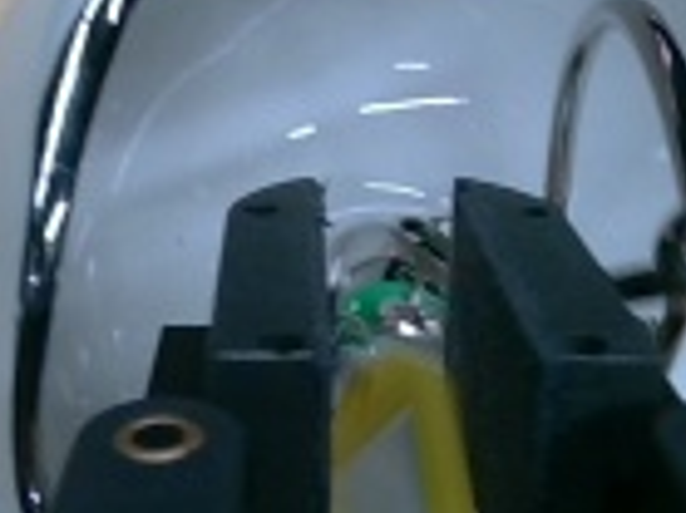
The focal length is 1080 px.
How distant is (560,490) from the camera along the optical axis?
7.6 cm

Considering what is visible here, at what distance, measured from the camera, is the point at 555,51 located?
0.526 ft

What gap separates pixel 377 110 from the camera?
0.16m

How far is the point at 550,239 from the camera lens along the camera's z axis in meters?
0.10

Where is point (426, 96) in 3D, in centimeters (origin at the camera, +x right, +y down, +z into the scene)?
(1.2, -2.4, 16.2)

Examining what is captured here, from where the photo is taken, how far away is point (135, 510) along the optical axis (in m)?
0.06

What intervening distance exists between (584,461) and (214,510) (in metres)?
0.03

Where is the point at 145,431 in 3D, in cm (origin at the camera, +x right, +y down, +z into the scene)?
(-1.3, 1.2, 7.1)

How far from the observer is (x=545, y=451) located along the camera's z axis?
76mm

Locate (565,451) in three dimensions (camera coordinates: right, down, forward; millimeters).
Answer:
(15, 13, 76)

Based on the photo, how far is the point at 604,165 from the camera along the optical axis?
16.9 cm

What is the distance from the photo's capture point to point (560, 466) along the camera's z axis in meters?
0.08

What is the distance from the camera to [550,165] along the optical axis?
0.556 feet
